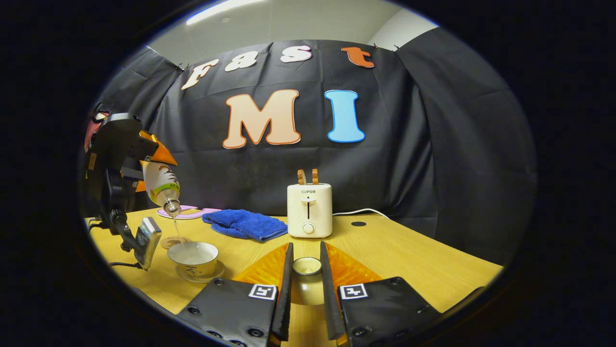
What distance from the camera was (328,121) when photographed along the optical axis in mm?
688

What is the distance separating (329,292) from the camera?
0.07 metres

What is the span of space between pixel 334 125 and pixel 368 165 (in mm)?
263

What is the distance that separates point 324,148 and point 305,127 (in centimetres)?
14.7

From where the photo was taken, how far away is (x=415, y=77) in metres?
0.54

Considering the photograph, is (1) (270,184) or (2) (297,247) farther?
(1) (270,184)

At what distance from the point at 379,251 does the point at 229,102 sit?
0.98m

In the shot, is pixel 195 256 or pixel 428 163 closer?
pixel 195 256

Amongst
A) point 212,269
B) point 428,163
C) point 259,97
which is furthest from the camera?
point 259,97

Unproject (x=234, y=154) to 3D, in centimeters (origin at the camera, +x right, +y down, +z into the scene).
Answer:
(-37.5, -12.7, 71.3)

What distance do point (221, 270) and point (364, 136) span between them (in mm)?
747

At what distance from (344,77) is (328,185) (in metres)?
0.70

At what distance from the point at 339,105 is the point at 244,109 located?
19.13 inches

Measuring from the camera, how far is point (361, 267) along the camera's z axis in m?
0.09

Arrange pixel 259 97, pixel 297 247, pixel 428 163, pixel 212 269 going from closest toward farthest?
pixel 212 269 → pixel 297 247 → pixel 428 163 → pixel 259 97

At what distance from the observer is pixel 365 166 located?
0.65m

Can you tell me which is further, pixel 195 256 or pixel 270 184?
pixel 270 184

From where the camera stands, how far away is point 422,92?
52.5 cm

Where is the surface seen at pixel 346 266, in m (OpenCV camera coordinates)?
(0.028, 0.075, 0.095)

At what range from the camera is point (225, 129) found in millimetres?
698

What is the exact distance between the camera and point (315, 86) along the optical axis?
2.226 feet

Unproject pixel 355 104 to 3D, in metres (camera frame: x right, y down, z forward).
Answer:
(0.234, -0.408, 0.671)

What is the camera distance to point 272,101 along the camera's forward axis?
2.257 feet
